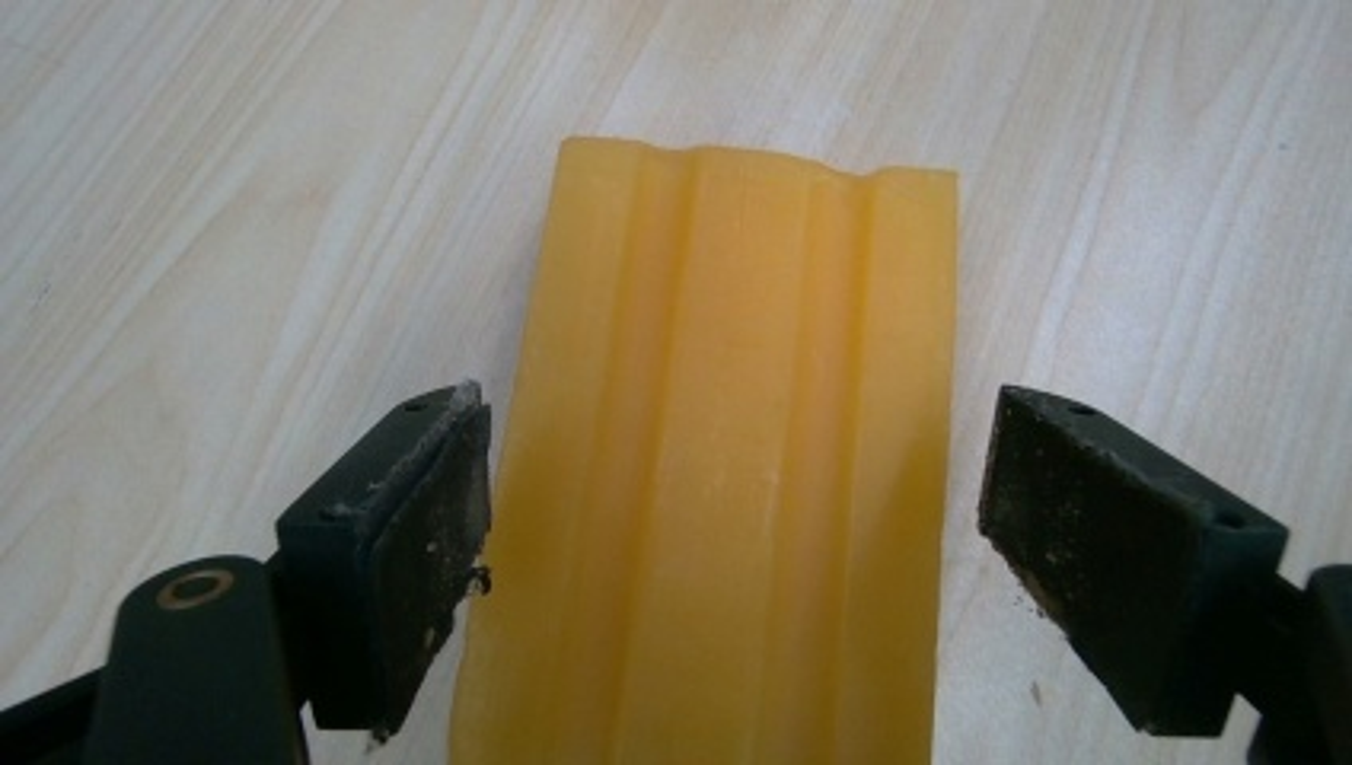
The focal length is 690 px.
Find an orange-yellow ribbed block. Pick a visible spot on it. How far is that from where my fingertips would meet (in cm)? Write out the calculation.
Where the fingertips would meet: at (738, 422), depth ~ 11.2 cm
Orange-yellow ribbed block: at (706, 619), depth ~ 10.2 cm
Forward = object depth - fingertip depth = 10.2 - 11.2 = -1.0 cm
Right of the fingertips ~ -0.6 cm
Down from the fingertips ~ 2.9 cm
Distance = sqrt(forward**2 + right**2 + down**2) = sqrt((-1.0)**2 + (-0.6)**2 + 2.9**2) = 3.1 cm
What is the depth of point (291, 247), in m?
0.15
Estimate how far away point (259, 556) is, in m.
0.14
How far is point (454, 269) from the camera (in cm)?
15.1
